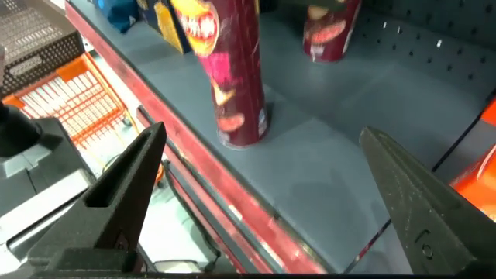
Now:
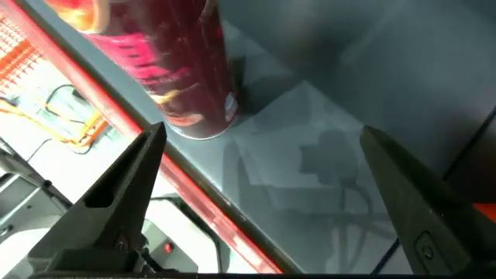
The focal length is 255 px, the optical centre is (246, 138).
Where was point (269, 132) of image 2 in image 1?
[287, 148]
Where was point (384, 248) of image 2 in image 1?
[377, 232]
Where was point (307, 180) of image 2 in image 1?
[314, 180]
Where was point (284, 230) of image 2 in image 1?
[295, 213]
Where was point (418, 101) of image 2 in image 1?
[402, 130]
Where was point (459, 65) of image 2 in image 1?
[434, 107]
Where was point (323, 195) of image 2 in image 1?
[327, 190]
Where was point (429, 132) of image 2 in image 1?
[413, 151]
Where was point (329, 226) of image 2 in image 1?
[331, 212]
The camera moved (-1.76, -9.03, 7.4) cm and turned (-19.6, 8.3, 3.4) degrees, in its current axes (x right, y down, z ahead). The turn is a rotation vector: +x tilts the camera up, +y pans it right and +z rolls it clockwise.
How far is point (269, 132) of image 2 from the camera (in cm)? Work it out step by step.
Match in image 1: (287, 148)
Lens distortion: small
With the camera's turn undone = (287, 148) rotated by (19.6, -8.3, -3.4) degrees = (248, 57)
Shift in y = 57 - 132 = -75 px
Pixels from centre = 57 - 138 = -81 px
Depth = (focal length * move down - pixels from centre * move ahead) / shift = (255 * (-9.03) - (-81) * 7.4) / (-75) = (-2302.65 - (-599.4)) / (-75) = -1703.25 / (-75) = 22.7 cm
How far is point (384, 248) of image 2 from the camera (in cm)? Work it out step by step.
Match in image 1: (377, 232)
Lens distortion: small
With the camera's turn undone = (377, 232) rotated by (19.6, -8.3, -3.4) degrees = (330, 132)
Shift in y = 132 - 248 = -116 px
Pixels from centre = 132 - 138 = -6 px
Depth = (focal length * move down - pixels from centre * move ahead) / shift = (255 * (-9.03) - (-6) * 7.4) / (-116) = (-2302.65 - (-44.4)) / (-116) = -2258.25 / (-116) = 19.5 cm
